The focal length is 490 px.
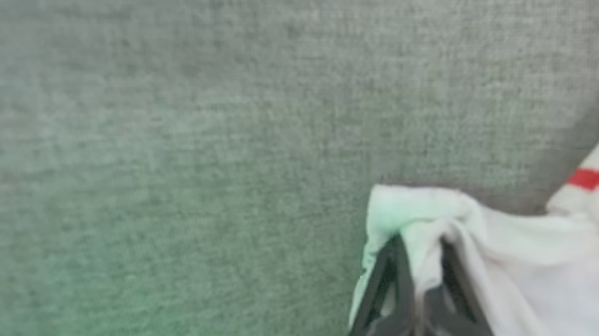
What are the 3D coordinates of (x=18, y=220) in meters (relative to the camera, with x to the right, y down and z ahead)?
(-0.044, 0.009, 0.090)

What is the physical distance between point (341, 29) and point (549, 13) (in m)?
0.034

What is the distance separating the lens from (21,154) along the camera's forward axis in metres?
0.089

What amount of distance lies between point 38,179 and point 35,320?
0.94 inches

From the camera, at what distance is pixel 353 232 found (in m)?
0.089

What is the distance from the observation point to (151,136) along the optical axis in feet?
0.279

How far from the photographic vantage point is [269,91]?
0.266ft

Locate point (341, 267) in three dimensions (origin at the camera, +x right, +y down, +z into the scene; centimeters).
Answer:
(0.8, 1.8, 9.0)

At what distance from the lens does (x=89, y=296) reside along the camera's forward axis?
0.090m

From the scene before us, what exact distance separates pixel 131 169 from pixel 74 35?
22 mm

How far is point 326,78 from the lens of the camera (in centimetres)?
8.0

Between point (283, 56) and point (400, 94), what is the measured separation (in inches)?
0.76

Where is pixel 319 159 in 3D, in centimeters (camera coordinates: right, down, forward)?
(0.3, -0.1, 8.5)

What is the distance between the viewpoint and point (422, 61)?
0.077 m

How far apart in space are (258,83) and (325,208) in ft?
0.079

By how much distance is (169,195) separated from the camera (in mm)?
87

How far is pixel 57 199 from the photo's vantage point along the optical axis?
89 millimetres

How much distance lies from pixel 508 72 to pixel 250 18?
1.70 inches
